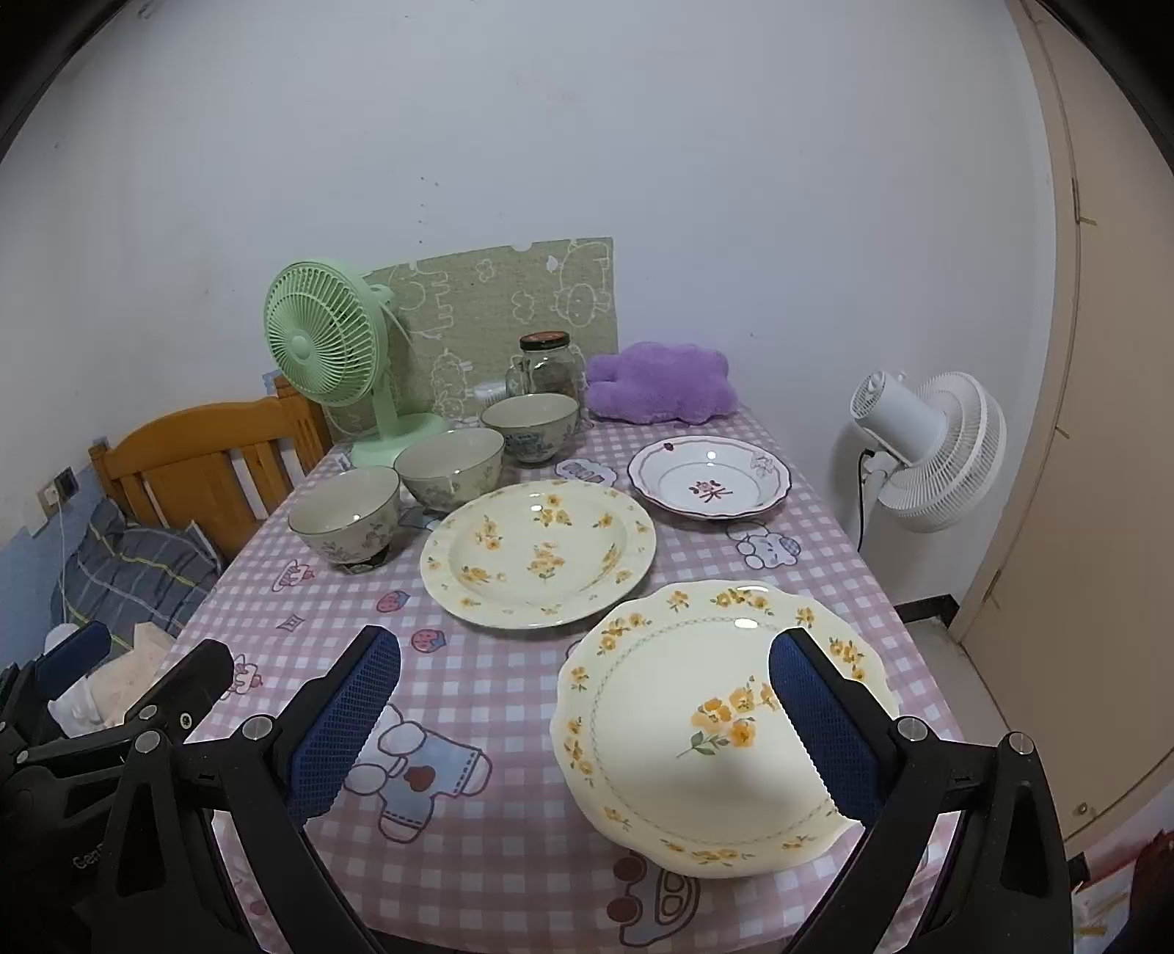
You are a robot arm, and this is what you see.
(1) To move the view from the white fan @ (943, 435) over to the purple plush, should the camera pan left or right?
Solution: left
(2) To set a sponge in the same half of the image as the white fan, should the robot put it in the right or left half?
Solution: right
